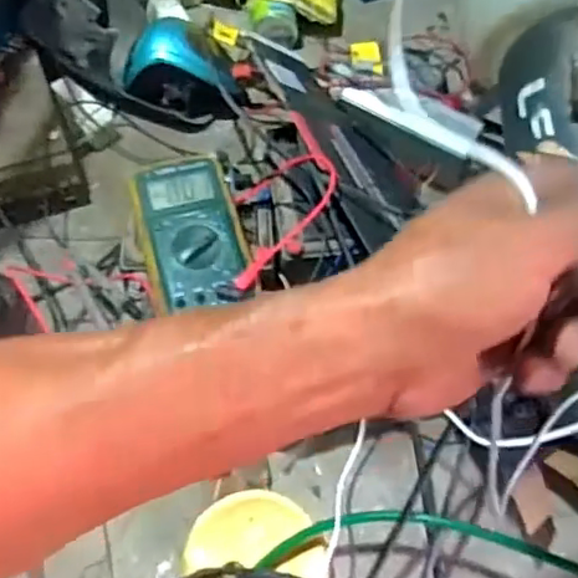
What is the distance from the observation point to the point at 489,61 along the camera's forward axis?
908 mm

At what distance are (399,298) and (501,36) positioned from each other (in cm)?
74.5

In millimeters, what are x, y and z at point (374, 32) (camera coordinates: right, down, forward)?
(132, -394, 1071)

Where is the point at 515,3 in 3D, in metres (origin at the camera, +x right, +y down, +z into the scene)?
(0.281, -0.354, 0.858)

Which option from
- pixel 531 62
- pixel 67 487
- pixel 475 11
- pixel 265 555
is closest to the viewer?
pixel 67 487

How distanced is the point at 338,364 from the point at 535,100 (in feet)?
1.967

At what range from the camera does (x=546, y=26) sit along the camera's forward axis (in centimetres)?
77.2

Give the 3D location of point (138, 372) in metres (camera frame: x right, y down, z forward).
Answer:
(-0.051, 0.028, 0.248)

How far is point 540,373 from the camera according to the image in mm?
282

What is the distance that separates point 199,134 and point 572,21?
1.498 ft

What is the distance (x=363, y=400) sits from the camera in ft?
0.879

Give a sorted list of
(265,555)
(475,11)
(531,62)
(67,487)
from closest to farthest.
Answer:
1. (67,487)
2. (265,555)
3. (531,62)
4. (475,11)

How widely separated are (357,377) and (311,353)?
0.81 inches

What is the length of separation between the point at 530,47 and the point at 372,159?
21.8 cm

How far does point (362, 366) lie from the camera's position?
0.849 feet

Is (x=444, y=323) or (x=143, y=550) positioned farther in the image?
(x=143, y=550)

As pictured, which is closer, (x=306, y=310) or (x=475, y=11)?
(x=306, y=310)

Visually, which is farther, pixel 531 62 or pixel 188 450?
pixel 531 62

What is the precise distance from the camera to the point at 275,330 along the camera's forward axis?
0.254 meters

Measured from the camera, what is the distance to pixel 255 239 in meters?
0.712

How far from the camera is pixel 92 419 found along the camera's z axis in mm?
245

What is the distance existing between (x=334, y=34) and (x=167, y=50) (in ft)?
0.988

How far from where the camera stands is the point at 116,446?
247 millimetres
